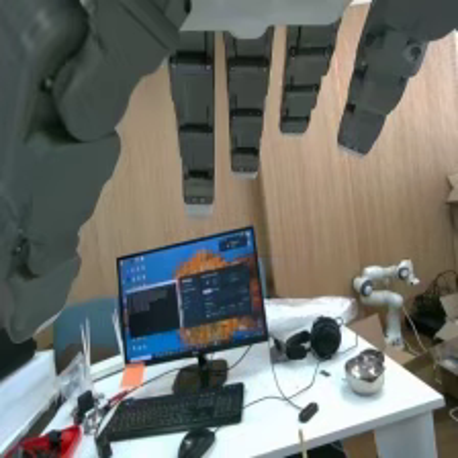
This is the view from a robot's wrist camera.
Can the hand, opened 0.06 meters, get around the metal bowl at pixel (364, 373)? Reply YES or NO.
NO
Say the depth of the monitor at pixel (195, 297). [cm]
105.2 centimeters
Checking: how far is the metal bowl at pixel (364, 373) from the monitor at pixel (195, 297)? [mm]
589 millimeters
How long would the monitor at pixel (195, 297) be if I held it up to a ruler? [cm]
54.2 centimeters
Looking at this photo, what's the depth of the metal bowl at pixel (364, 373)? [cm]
79.2 centimeters
